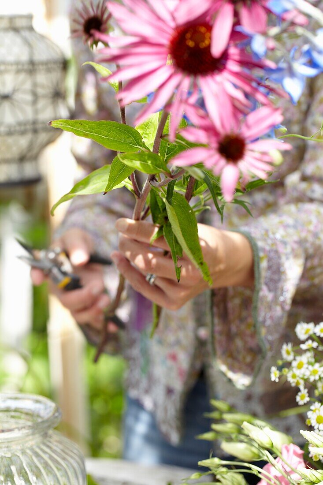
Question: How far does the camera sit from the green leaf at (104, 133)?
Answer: About 701 millimetres from the camera.

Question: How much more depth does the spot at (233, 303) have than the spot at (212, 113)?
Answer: That's about 458 millimetres.

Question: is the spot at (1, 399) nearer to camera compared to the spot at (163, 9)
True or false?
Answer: false

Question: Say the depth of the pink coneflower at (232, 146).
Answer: 584 millimetres from the camera.

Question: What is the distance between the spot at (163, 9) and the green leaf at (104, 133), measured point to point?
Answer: The distance is about 138 millimetres.

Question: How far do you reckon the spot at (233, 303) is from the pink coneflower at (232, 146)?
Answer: My estimate is 480 millimetres.

